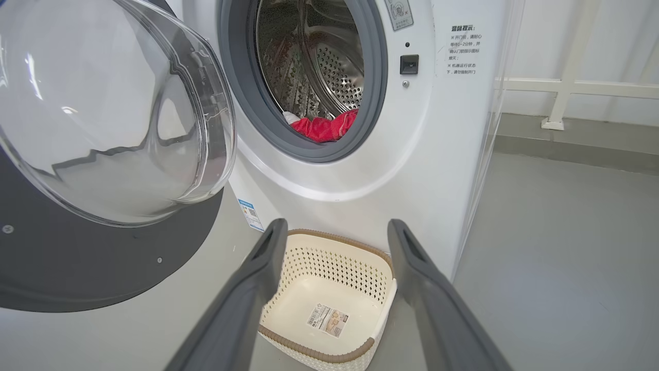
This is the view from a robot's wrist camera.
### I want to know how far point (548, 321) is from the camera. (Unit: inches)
19.3

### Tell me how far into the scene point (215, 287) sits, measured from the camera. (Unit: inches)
27.0

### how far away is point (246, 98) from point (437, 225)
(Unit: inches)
17.3

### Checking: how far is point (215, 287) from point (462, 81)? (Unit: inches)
27.9

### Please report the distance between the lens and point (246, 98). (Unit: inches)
20.4

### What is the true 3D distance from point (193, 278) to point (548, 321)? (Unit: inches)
33.8

